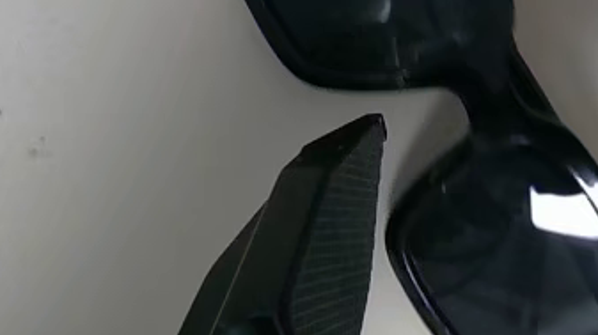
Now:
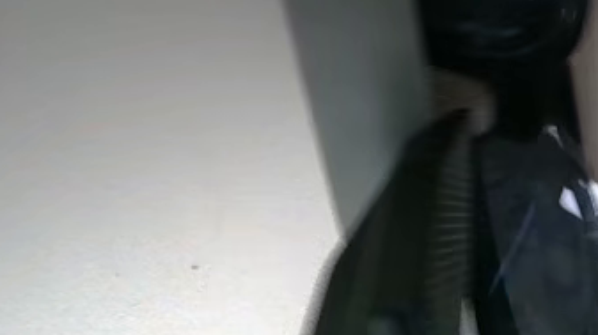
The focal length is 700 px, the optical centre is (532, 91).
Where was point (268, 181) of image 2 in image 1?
out of view
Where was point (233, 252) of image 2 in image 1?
out of view
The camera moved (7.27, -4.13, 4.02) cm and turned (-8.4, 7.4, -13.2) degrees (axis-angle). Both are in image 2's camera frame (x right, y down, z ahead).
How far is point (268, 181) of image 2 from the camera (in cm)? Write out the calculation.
In image 1: out of view, so can't triangulate
Depth ≈ 14.3 cm
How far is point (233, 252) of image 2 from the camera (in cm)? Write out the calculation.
In image 1: out of view, so can't triangulate
Depth ≈ 14.5 cm
